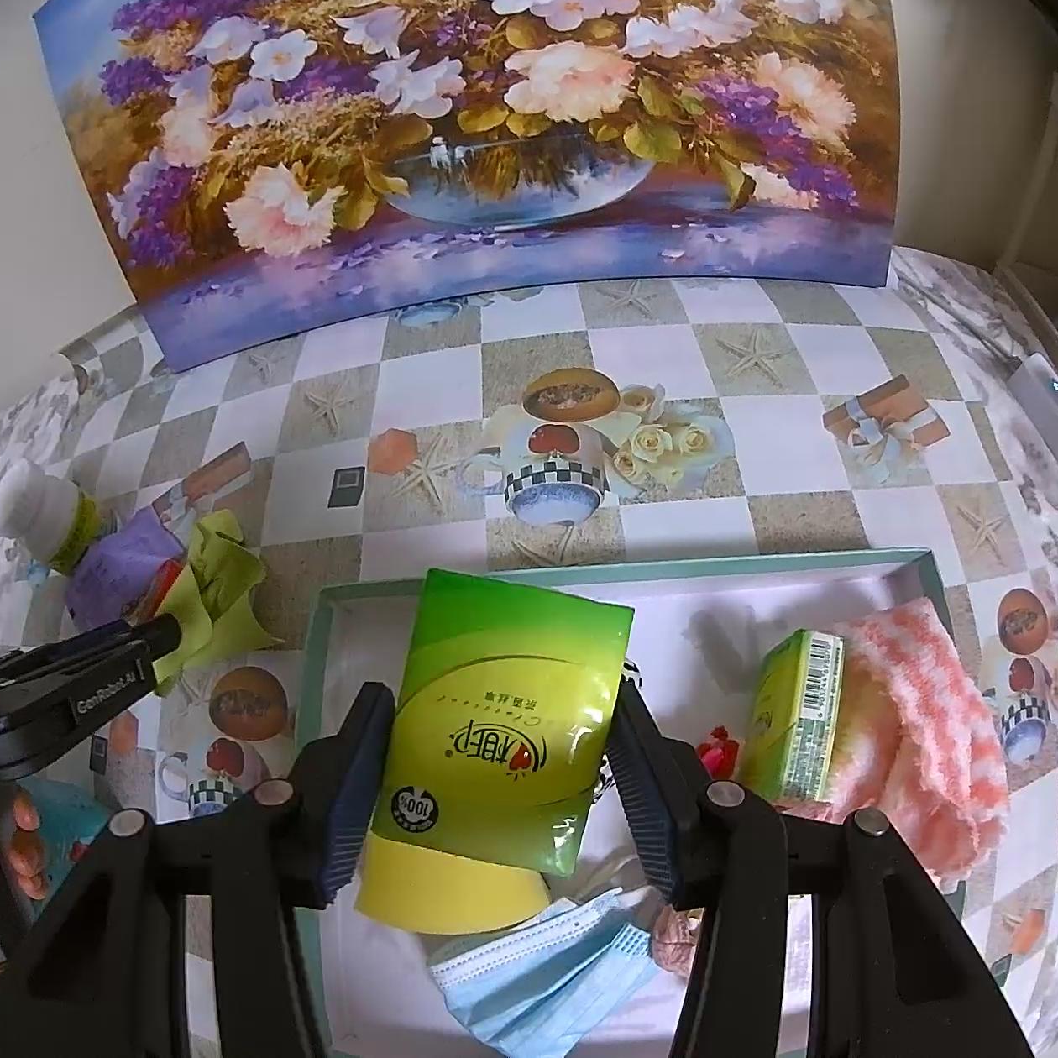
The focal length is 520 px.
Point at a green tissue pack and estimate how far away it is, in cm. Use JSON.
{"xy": [510, 714], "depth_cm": 10.3}
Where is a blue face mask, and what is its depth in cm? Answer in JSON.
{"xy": [543, 975], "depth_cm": 15.5}
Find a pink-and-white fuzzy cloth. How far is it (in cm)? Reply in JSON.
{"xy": [921, 723], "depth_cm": 13.2}
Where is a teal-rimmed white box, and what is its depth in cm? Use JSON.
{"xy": [736, 568], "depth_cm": 20.4}
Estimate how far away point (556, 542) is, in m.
0.247
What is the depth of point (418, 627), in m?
0.110
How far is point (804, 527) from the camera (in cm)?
22.5
